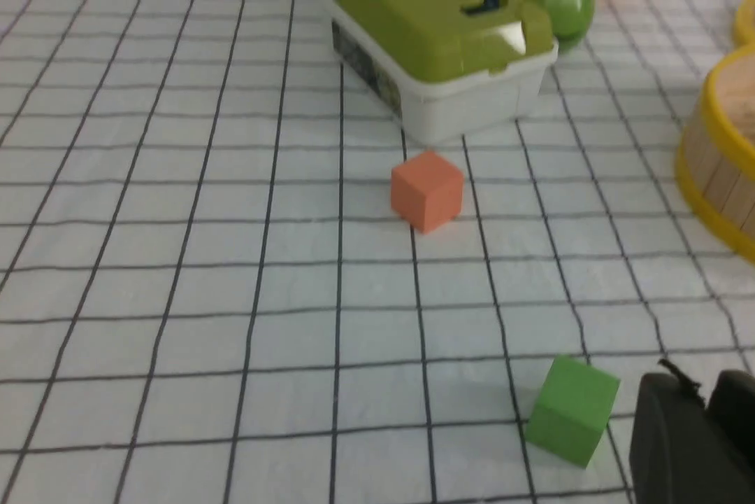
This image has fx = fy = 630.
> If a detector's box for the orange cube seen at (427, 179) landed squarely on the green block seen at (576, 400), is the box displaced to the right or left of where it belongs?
right
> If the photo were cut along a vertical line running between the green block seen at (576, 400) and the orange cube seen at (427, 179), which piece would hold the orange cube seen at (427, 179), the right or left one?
left
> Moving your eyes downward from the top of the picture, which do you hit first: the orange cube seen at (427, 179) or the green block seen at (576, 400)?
the orange cube
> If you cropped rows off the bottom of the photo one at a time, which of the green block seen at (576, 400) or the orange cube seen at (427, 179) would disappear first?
the green block
